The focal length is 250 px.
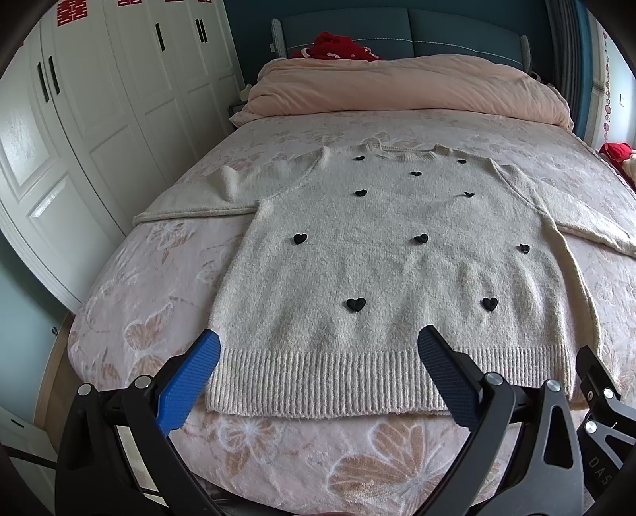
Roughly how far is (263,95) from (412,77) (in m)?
0.599

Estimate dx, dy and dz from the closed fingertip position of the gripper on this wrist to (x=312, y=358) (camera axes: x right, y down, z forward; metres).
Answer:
(-0.003, 0.056, 0.081)

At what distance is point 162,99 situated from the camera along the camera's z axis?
3.110ft

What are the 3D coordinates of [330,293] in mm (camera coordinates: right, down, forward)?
(15, 36, 260)

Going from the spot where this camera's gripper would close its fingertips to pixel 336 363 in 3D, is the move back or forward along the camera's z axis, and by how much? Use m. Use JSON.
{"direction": "forward", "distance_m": 0.074}

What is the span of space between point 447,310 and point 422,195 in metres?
0.210

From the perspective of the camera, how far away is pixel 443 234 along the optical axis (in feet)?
0.955

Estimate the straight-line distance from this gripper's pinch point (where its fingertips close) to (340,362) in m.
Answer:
0.096

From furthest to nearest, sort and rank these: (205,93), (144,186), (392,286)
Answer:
(205,93), (144,186), (392,286)

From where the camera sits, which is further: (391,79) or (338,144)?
(391,79)

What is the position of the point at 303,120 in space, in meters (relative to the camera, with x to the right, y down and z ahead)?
(-0.043, -0.488, 0.762)

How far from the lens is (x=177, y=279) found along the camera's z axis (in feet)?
1.046

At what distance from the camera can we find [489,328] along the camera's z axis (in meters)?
0.195

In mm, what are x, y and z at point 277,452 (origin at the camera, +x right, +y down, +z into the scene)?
(-34, 166, 162)

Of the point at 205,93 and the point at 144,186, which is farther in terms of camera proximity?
the point at 205,93

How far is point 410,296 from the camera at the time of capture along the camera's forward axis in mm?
241

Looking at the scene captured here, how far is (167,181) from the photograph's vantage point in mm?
1123

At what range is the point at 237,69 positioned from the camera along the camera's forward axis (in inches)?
59.61

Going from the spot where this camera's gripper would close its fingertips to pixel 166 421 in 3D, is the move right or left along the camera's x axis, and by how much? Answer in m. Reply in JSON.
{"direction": "left", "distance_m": 0.049}

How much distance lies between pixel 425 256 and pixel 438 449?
0.695ft

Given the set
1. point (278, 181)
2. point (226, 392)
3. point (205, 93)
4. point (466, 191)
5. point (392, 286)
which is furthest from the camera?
point (205, 93)

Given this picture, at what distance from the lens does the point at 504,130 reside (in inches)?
23.24

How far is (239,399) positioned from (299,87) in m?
0.986

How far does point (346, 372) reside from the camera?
0.647ft

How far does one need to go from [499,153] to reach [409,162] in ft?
0.986

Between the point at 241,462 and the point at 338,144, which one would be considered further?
the point at 338,144

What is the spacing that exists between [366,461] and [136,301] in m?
0.365
